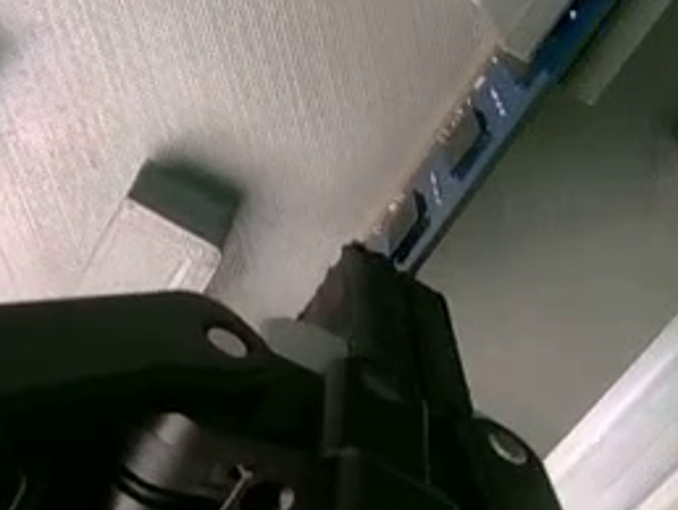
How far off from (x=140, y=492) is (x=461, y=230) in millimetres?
84

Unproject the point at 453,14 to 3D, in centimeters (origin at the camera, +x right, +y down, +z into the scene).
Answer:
(1.7, -3.5, 16.0)

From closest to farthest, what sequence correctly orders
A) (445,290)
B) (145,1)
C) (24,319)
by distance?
(24,319) < (145,1) < (445,290)

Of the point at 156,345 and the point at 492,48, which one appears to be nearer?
the point at 156,345

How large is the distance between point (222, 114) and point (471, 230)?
1.76 inches

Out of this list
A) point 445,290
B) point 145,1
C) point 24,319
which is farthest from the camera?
point 445,290

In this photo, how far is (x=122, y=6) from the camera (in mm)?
159

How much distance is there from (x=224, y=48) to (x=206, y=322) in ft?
0.191

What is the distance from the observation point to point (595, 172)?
171 mm

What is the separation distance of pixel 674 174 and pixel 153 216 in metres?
0.083

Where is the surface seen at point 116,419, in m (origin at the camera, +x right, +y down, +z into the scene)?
(-0.022, 0.016, 0.103)

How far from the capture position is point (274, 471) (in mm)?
106

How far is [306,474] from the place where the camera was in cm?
10.4

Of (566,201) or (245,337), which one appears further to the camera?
(566,201)

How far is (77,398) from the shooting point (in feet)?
0.317

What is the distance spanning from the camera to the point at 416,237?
0.530ft

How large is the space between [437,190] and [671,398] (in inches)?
2.65

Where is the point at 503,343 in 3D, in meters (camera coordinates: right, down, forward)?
(0.029, 0.016, 0.184)

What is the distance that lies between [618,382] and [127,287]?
9.1cm

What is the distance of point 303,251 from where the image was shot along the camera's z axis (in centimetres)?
17.6

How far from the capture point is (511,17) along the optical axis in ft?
0.456

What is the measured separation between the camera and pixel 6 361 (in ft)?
0.314

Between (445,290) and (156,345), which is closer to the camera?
(156,345)
